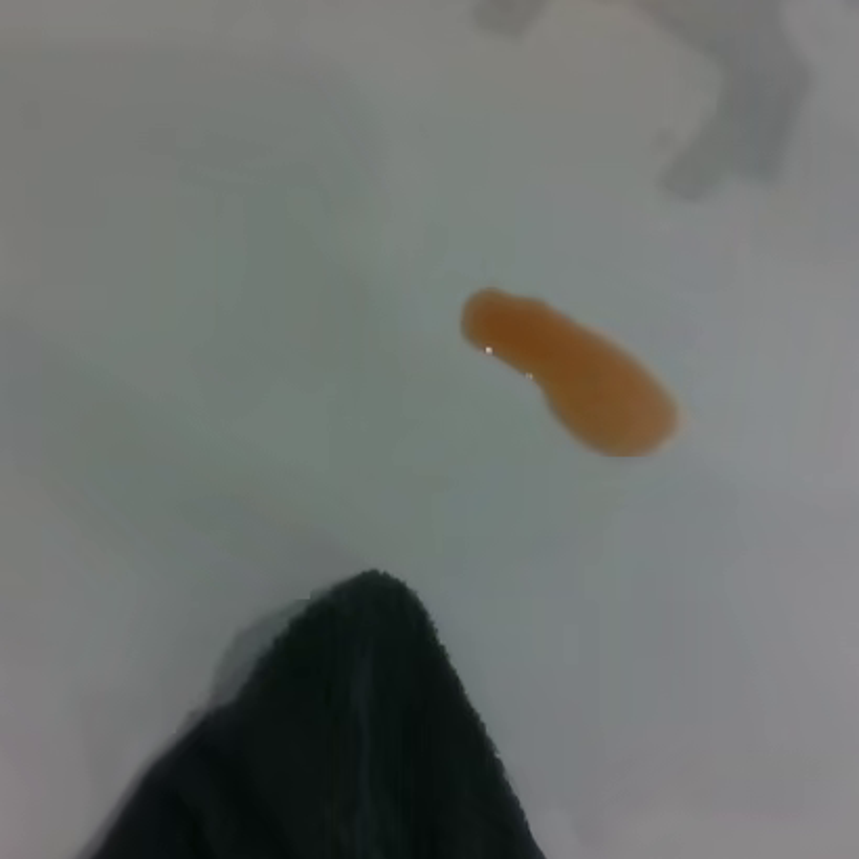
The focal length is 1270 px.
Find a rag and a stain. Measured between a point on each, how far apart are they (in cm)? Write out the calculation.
Rag: at (332, 788), depth: about 22.4 cm
Stain: at (566, 369), depth: about 31.4 cm
Gap across the image: about 9.9 cm
Depth gap = 31.4 - 22.4 = 9.0 cm
Straight-line distance = sqrt(gap across the image^2 + depth gap^2) = sqrt(9.9^2 + 9.0^2) = 13.4 cm
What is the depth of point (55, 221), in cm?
29.1
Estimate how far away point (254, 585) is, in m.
0.262
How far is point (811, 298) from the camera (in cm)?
35.5
